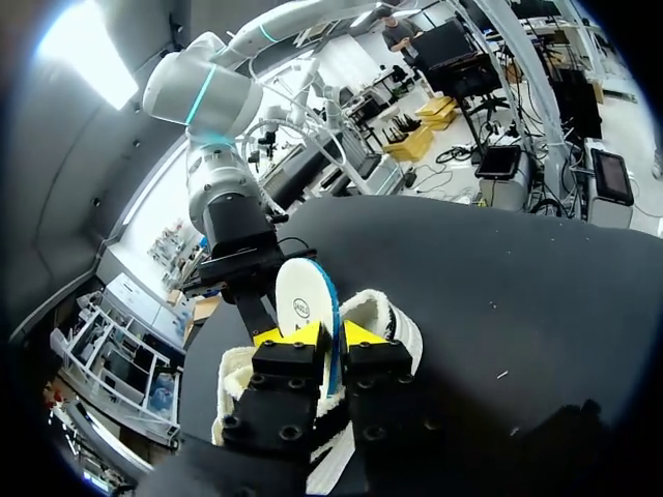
the surface at (466, 256) z-depth: 174 mm
depth to the surface at (304, 83): 1082 mm
far object the surface at (153, 161) vs the surface at (436, 281): The surface at (153, 161)
Euclidean the surface at (153, 161)–the surface at (436, 281): 5101 mm
camera depth of the surface at (449, 245): 197 mm
